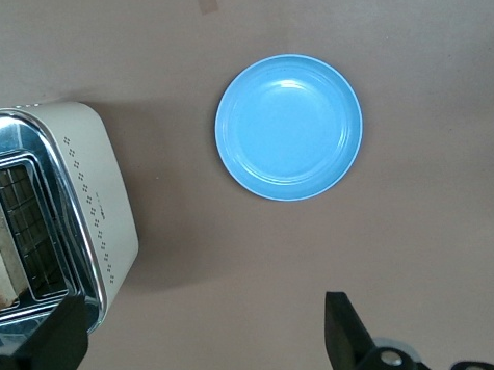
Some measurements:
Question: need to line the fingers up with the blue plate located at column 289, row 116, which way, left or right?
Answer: Right.

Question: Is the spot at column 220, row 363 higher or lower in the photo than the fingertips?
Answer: Lower.

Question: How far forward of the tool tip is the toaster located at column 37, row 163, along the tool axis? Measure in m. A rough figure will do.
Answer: 0.22 m.

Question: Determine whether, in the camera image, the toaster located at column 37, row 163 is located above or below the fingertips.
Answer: Above.

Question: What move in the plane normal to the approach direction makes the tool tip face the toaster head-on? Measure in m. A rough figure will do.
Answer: Left 0.18 m; up 0.03 m.

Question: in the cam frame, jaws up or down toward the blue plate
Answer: Up.

